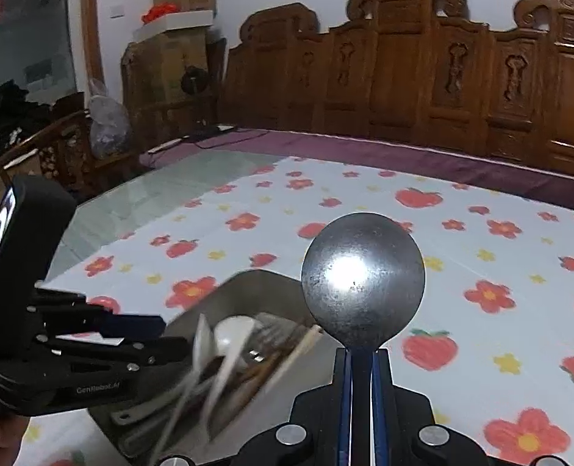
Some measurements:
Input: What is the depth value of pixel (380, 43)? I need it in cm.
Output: 134.6cm
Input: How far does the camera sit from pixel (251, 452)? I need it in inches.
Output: 2.8in
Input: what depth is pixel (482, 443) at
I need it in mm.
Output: 209mm
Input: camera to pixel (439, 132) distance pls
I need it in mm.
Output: 1244mm
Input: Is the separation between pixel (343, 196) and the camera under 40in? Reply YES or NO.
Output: YES
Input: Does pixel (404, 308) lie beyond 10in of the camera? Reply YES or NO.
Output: NO
